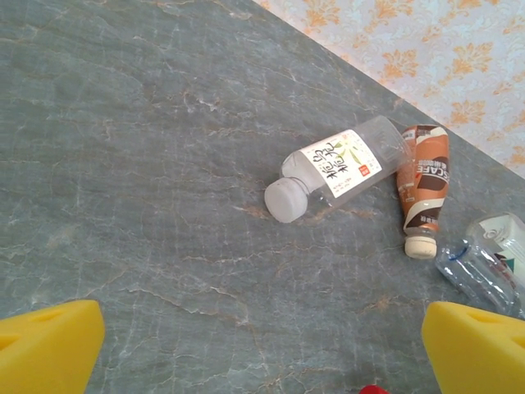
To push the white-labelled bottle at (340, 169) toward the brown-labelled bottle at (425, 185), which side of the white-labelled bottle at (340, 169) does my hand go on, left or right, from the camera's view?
Left
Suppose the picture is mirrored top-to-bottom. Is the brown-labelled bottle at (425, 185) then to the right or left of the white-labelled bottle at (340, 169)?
Right
